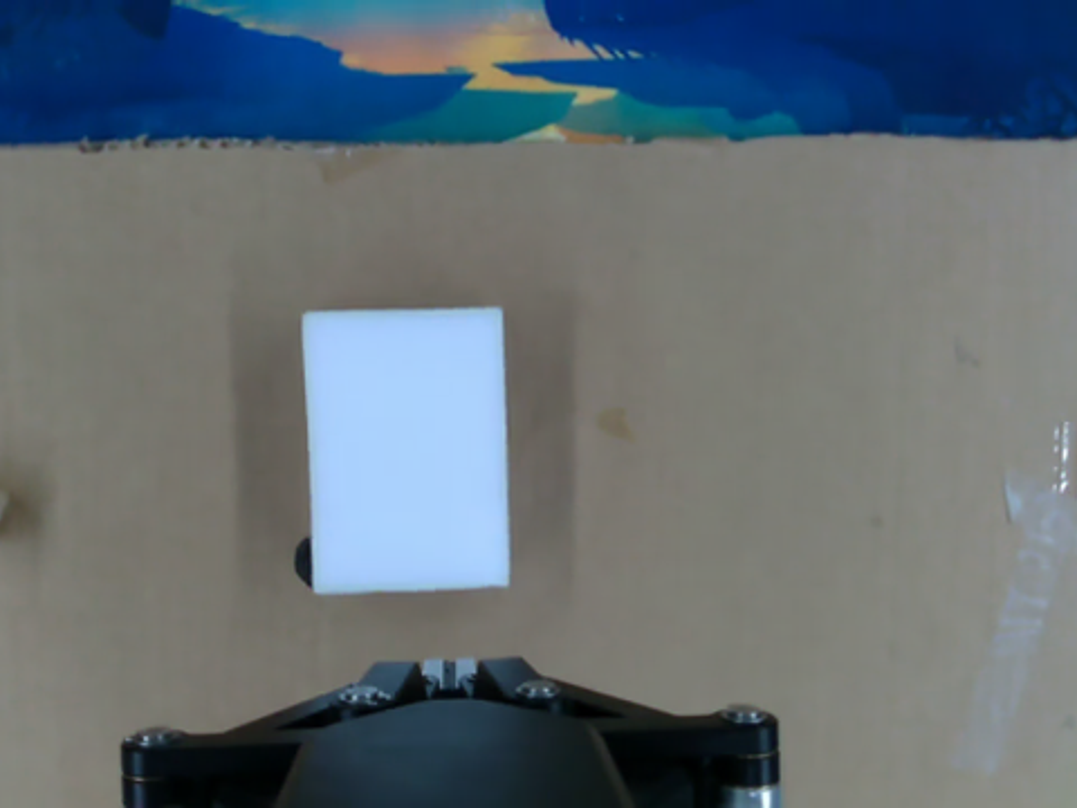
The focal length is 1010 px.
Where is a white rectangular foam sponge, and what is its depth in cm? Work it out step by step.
Location: (402, 450)
Edge pixels: (402, 310), (412, 590)
Apparent span = √((412 - 402)² + (590 - 310)²) = 280 px
Real span ≈ 9.8 cm
Depth = focal length · real span / apparent span = 1010 · 9.8 / 280 = 35.4 cm
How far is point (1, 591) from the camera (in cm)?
37.9
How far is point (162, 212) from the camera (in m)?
0.370
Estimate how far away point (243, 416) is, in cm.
37.9
